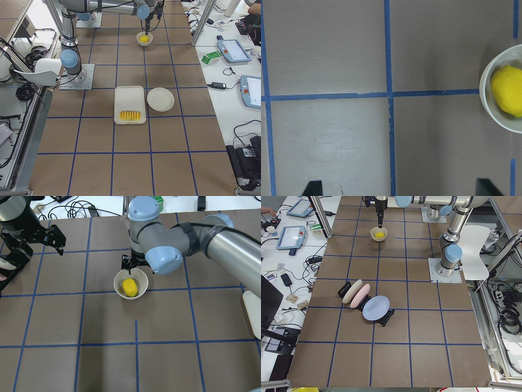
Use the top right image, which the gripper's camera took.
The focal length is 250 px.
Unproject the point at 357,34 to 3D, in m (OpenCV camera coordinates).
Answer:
(-0.065, -0.121, 0.472)

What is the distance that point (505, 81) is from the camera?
1.452 ft

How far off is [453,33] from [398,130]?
21.4 cm

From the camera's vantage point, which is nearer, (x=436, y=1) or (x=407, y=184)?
(x=436, y=1)

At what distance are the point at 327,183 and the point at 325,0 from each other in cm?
35.7

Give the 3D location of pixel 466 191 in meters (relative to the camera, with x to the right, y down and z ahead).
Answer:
(0.150, 0.188, 0.513)

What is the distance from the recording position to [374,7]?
1.539 feet

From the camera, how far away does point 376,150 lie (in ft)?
1.62

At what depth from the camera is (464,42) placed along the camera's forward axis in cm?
48.4

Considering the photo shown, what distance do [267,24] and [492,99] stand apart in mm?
453

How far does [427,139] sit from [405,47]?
0.18 meters

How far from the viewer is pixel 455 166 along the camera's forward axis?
0.51m

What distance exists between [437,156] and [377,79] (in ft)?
0.63

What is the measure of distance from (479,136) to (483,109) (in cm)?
5.3

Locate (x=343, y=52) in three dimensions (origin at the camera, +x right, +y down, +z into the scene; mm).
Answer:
(-93, -87, 474)

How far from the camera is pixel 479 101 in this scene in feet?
1.63

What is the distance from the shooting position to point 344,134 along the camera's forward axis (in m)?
0.49

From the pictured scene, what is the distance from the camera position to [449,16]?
0.48m

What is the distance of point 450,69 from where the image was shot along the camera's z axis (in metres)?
0.49
